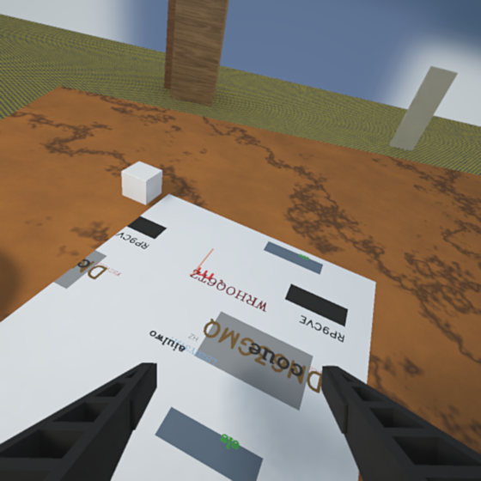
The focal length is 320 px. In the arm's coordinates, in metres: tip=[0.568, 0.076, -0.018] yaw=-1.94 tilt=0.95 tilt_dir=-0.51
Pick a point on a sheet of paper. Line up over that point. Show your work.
Sheet of paper: pixel (209, 344)
Where the gripper would land if lowered straight down: (220, 421)
Gap right in the image ≈ -0.009 m
Gap up in the image ≈ 0.044 m
Image right, in the arm's axes = (cos(yaw), sin(yaw)) = (cos(-1.94), sin(-1.94)) = (-0.361, -0.933)
Image up, in the arm's axes = (-sin(yaw), cos(yaw)) = (0.933, -0.361)
Move = gap right × image right + gap up × image up = -0.009 × (-0.361, -0.933) + 0.044 × (0.933, -0.361) = (0.044, -0.007) m
Target = tip + move = (0.568, 0.076) + (0.044, -0.007) = (0.612, 0.069) m
Length of the move = √(0.044² + (-0.007)²) = 0.045 m
Lined up to begin with (within 0.02 m)? 0.045 ≥ 0.02, so no
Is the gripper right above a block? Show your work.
Block: pixel (142, 182)
Where the gripper would land if lowered straight down: (220, 421)
Gap right in the image ≈ -0.085 m
Gap up in the image ≈ 0.180 m
Image right, in the arm's axes = (cos(yaw), sin(yaw)) = (cos(-1.94), sin(-1.94)) = (-0.361, -0.933)
Image up, in the arm's axes = (-sin(yaw), cos(yaw)) = (0.933, -0.361)
Move = gap right × image right + gap up × image up = -0.085 × (-0.361, -0.933) + 0.180 × (0.933, -0.361) = (0.199, 0.014) m
Target = tip + move = (0.568, 0.076) + (0.199, 0.014) = (0.767, 0.090) m
Length of the move = √(0.199² + 0.014²) = 0.199 m
Lined up (within 0.02 m)? 0.199 ≥ 0.02, so no
